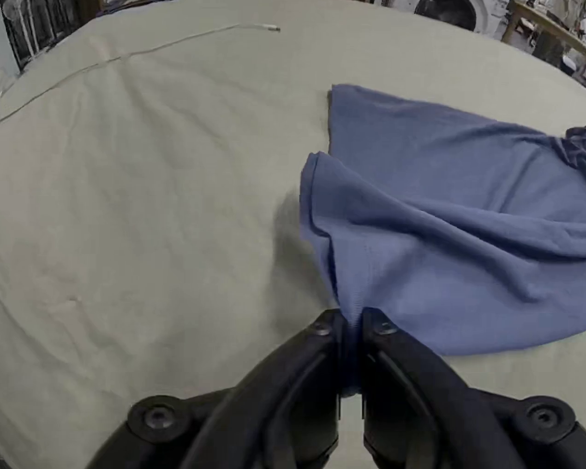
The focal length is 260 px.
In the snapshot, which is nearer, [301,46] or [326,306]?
[326,306]

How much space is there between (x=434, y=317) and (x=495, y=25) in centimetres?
155.2

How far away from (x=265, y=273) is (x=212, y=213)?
0.07 m

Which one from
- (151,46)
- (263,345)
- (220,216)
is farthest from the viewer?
(151,46)

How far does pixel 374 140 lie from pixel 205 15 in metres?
0.50

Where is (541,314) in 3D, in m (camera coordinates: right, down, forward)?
(0.195, 0.077, 0.143)

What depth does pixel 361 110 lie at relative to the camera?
267mm

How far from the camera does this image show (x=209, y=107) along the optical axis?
26.7cm

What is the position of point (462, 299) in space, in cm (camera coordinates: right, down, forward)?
(11.6, 5.0, 15.6)

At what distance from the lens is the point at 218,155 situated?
9.34 inches

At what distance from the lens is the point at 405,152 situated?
241 mm

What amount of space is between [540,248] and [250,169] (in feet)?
0.95

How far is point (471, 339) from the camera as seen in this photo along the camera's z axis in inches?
5.65

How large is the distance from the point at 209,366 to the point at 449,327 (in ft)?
0.53

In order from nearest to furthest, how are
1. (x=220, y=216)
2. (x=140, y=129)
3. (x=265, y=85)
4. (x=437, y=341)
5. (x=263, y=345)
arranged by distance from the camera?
(x=437, y=341) < (x=263, y=345) < (x=220, y=216) < (x=140, y=129) < (x=265, y=85)

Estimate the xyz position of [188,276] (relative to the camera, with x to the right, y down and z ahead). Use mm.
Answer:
(-78, 32, 188)

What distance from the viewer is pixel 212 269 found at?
0.19 metres

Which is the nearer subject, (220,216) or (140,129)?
(220,216)

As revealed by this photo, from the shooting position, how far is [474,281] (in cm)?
16.3

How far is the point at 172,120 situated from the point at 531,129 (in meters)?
0.50

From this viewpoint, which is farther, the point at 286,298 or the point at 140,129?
the point at 140,129

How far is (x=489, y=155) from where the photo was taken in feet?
0.76

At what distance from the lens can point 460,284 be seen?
0.16 metres
